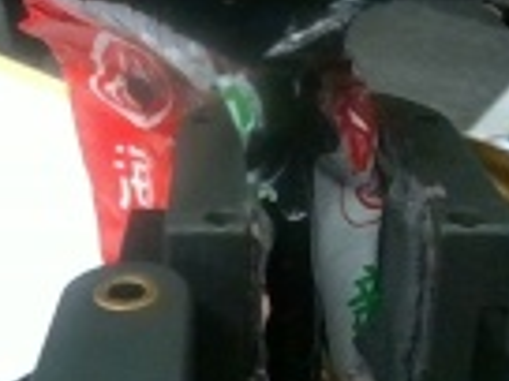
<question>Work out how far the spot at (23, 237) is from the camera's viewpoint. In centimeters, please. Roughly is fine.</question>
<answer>About 42 cm</answer>
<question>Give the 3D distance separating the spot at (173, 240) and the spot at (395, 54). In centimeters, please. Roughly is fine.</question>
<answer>About 173 cm</answer>
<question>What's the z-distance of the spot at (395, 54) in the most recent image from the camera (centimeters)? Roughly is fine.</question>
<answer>About 175 cm</answer>
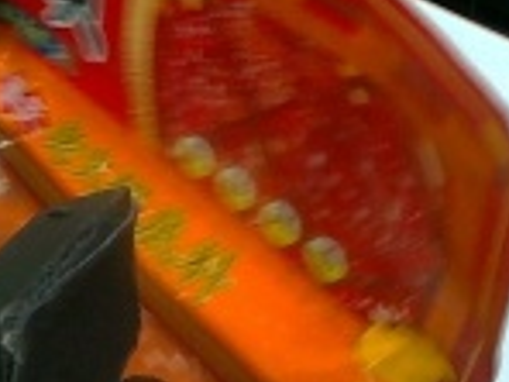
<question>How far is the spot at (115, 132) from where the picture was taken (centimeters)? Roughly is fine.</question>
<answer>About 17 cm</answer>
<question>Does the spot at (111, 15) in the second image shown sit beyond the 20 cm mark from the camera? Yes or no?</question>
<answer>No</answer>
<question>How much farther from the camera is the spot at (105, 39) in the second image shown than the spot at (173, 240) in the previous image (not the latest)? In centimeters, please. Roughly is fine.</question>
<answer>8 cm</answer>
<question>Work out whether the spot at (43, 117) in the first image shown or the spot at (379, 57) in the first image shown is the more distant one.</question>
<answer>The spot at (379, 57) in the first image shown</answer>
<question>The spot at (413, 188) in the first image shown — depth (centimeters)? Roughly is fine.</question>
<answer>About 8 cm</answer>
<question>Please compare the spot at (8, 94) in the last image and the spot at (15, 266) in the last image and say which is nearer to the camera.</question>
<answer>The spot at (15, 266) in the last image</answer>
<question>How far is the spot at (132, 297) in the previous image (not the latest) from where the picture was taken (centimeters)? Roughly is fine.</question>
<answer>About 7 cm</answer>
